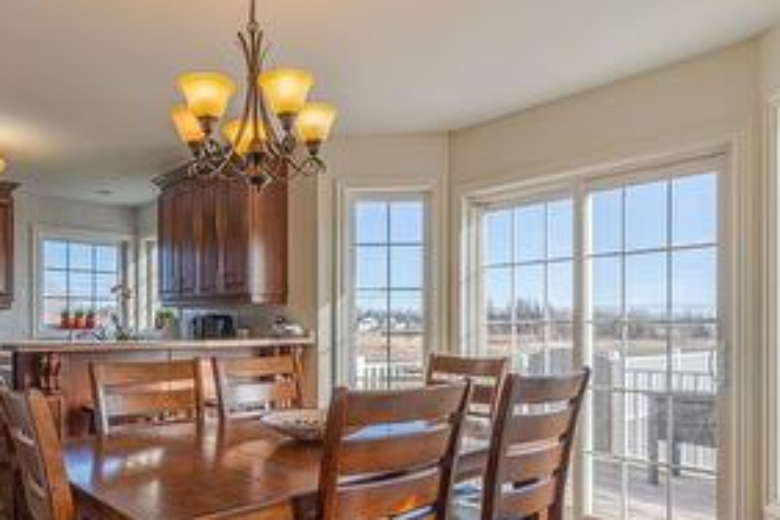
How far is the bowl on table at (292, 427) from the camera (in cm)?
213.0
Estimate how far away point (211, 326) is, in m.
5.082
